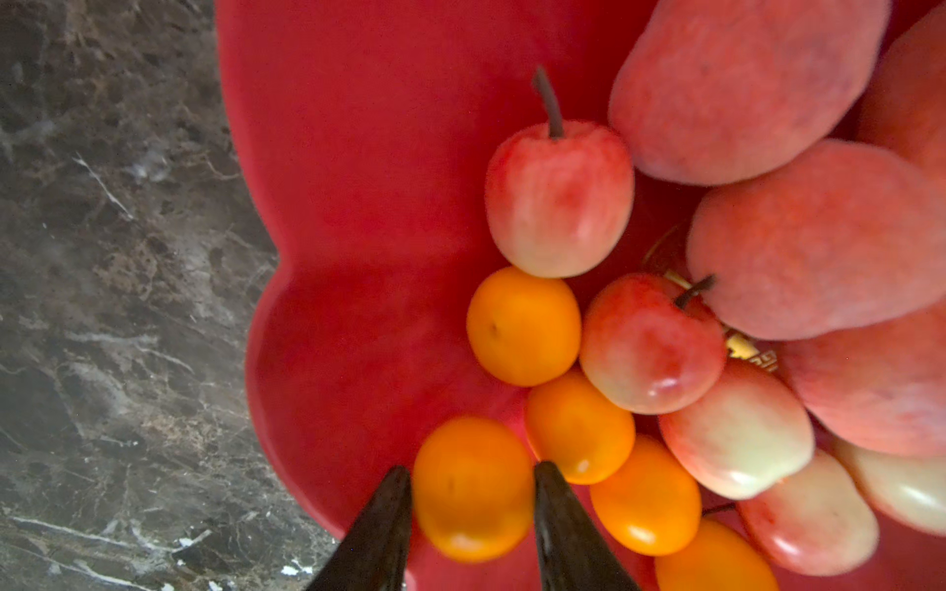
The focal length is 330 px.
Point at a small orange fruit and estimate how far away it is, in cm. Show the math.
Pixel: (648, 506)
Edges: (616, 539), (683, 469)
Size in pixels = sqrt((683 - 616)**2 + (539 - 469)**2) = 97 px
True size ~ 3.1 cm
Depth = focal length * true size / size in pixels = 330 * 3.1 / 97 = 10.5 cm
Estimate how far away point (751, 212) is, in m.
0.070
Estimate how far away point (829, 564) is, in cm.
9.4
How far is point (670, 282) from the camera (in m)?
0.087
